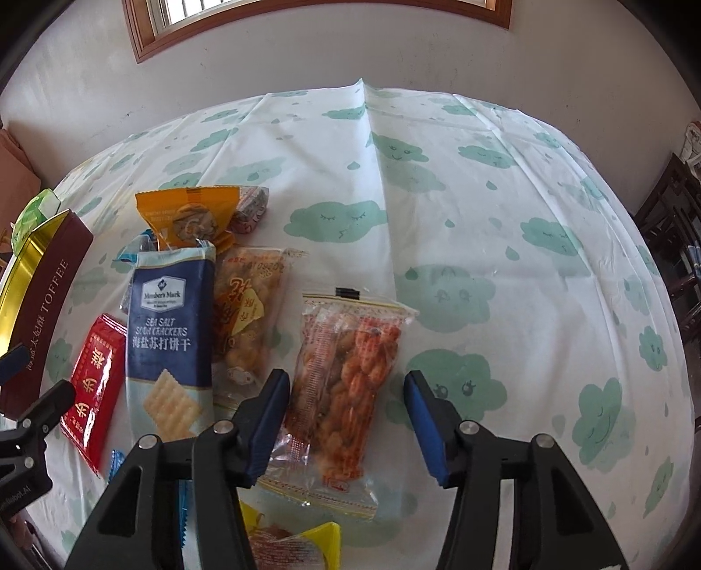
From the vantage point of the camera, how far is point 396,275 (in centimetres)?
15.8

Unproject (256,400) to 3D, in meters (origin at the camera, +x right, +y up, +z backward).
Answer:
(-0.032, -0.035, -0.090)

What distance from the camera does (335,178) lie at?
0.684 ft

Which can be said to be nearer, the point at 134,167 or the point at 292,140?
the point at 292,140

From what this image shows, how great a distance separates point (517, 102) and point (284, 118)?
1116mm

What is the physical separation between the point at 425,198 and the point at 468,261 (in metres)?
0.07

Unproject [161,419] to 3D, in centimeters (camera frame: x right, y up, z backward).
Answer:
(-8.8, -5.6, -9.8)

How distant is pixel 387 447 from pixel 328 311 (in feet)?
0.23

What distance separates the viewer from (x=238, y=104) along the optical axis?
1.167 feet

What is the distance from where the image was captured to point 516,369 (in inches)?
4.97

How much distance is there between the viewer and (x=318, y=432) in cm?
10.1

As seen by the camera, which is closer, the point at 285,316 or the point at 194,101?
the point at 285,316

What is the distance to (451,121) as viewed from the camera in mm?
278

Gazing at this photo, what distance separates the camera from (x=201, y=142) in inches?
10.95

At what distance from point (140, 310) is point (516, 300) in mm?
217

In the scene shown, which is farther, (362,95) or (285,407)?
(362,95)

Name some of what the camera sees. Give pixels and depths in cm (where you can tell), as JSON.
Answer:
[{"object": "orange packet", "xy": [189, 219], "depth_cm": 13.9}, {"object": "yellow candy", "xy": [298, 548]}, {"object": "blue soda cracker pack", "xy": [171, 316], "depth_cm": 10.8}, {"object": "yellow label", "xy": [246, 316], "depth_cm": 12.6}]

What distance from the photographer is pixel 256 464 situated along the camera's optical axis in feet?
0.22
